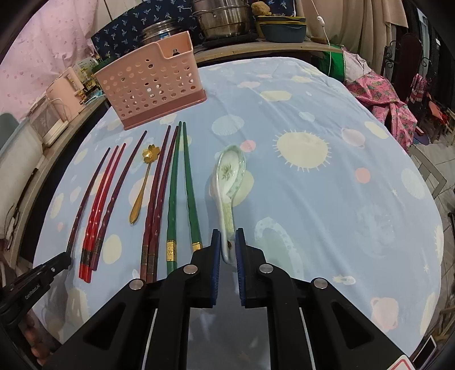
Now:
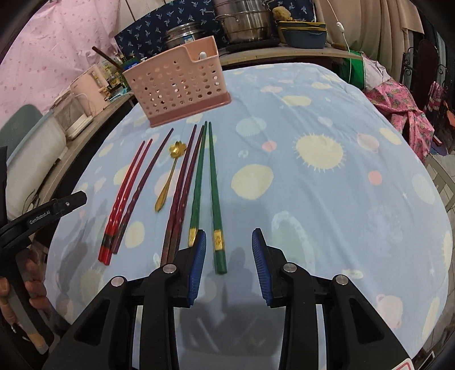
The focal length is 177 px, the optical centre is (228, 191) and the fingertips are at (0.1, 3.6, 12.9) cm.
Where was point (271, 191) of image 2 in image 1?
[251, 196]
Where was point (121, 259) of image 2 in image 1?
[101, 276]
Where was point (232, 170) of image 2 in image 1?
[209, 174]
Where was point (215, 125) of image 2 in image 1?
[190, 125]
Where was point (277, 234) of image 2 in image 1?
[261, 243]
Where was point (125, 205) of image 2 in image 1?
[101, 217]
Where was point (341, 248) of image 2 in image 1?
[331, 254]
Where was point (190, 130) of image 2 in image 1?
[164, 132]
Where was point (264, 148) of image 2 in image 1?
[242, 148]
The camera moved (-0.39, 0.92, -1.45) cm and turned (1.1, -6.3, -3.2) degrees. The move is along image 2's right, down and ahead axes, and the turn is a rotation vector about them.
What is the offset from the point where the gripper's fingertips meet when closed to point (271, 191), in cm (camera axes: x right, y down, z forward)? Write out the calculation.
Same point in image 1: (251, 196)
Lens distortion: small
Corrected for the turn = (251, 196) rotated by (-1.1, 6.3, 3.2) degrees = (271, 201)
Shift in y = 201 - 191 = 10 px
Pixels from centre = 201 - 191 = 10 px
Depth = (focal length * move down - pixels from centre * move ahead) / shift = (177 * 0.92 - 10 * (-1.45)) / 10 = (162.84 - (-14.5)) / 10 = 177.34 / 10 = 17.7 cm
Right of the camera = (x - centre x) * depth / focal length = (271 - 228) * 17.7 / 177 = 4.3 cm
Down from the camera = (y - centre y) * depth / focal length = (191 - 191) * 17.7 / 177 = 0.0 cm
From the fingertips = (right, down, depth) - fingertips = (4.3, 0.0, 17.7) - (0.1, 3.6, 12.9) = (4.2, -3.6, 4.8) cm
Between the fingers? no
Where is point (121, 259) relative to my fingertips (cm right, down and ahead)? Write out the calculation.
Same point in image 1: (101, 276)
Lens distortion: too large to triangulate
Depth by eye ~ 16.6 cm
Right of the camera ~ -12.4 cm
Down from the camera ~ 7.9 cm
From the fingertips = (right, down, depth) - fingertips = (-12.4, 7.9, 16.6) - (0.1, 3.6, 12.9) = (-12.5, 4.3, 3.7) cm
Between the fingers? no
